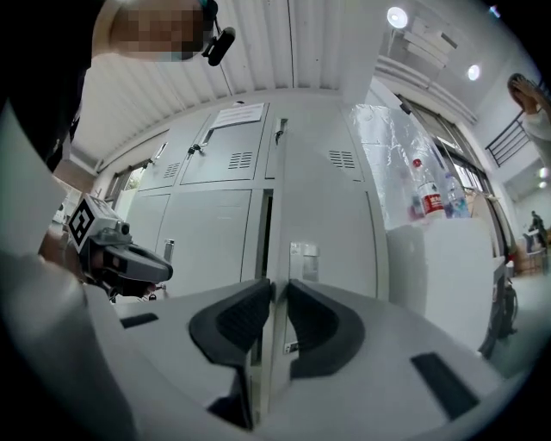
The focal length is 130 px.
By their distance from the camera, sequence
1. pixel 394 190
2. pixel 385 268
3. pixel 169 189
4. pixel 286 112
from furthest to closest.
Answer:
pixel 286 112 > pixel 169 189 > pixel 394 190 > pixel 385 268

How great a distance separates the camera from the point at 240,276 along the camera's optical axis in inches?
10.12

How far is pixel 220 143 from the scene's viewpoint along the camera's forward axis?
1.317 ft

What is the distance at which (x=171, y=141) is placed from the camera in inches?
18.51

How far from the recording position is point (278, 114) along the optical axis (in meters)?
0.418

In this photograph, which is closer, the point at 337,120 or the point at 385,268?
the point at 385,268

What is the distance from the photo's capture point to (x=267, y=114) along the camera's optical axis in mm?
428

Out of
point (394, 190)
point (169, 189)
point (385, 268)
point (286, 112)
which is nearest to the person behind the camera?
point (385, 268)

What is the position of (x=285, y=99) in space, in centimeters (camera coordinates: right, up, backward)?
(3.3, 52.5, -45.9)

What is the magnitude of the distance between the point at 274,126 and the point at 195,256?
468 millimetres

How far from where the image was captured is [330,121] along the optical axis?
1.257ft

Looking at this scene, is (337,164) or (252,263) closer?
(252,263)

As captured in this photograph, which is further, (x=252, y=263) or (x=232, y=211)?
(x=232, y=211)

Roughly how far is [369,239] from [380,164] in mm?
298

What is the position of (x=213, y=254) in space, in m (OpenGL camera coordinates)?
(-0.149, -0.086, -0.278)

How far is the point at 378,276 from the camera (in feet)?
0.720

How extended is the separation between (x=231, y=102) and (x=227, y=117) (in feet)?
0.570

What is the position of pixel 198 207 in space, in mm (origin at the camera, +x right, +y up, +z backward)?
(-219, 29, -325)

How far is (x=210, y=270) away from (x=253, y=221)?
15.1 cm

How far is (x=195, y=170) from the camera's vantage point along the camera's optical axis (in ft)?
1.228

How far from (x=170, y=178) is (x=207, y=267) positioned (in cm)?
35.9

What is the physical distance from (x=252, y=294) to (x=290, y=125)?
48.3 centimetres

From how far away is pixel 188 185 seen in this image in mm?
357
